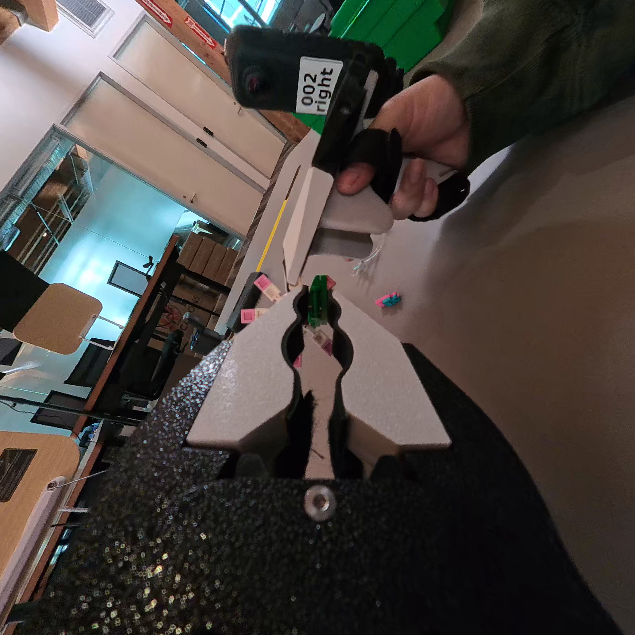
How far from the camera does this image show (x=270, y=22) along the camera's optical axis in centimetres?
423.8

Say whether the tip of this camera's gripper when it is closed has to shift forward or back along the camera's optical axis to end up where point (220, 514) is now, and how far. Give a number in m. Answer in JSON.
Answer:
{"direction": "back", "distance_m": 0.104}

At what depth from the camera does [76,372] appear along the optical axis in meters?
2.115

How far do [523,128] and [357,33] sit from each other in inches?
13.65

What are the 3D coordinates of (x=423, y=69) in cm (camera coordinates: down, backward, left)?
(-16.5, -17.8, -7.1)

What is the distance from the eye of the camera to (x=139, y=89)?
3565 mm

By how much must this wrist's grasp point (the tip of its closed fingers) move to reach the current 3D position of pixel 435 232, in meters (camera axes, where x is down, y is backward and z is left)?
(-0.060, -0.083, -0.103)

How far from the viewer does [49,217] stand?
10.194ft

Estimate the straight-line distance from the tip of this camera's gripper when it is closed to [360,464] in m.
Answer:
0.133

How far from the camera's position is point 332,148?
0.149 m

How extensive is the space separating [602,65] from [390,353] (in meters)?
0.212

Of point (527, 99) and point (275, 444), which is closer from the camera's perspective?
point (275, 444)

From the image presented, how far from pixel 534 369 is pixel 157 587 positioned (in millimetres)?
171

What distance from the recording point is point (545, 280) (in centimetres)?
15.2

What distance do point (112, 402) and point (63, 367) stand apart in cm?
223.7

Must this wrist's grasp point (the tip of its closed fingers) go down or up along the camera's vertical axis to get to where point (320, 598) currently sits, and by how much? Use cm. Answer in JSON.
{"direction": "down", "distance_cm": 5.7}

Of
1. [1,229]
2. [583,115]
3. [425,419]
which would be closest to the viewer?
[425,419]

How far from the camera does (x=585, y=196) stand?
15.4 centimetres

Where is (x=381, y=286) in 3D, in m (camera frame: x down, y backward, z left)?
(-0.031, -0.261, -0.063)

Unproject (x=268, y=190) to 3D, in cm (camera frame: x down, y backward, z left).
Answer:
(-212.3, -445.9, 82.8)

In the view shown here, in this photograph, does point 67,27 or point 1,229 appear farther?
point 67,27

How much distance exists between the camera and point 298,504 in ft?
0.163

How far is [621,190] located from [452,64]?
12.1 cm

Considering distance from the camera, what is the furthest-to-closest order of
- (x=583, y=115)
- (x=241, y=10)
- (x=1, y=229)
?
(x=241, y=10) → (x=1, y=229) → (x=583, y=115)

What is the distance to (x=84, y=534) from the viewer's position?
50mm

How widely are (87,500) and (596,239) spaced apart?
6.745 feet

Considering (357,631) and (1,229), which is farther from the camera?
(1,229)
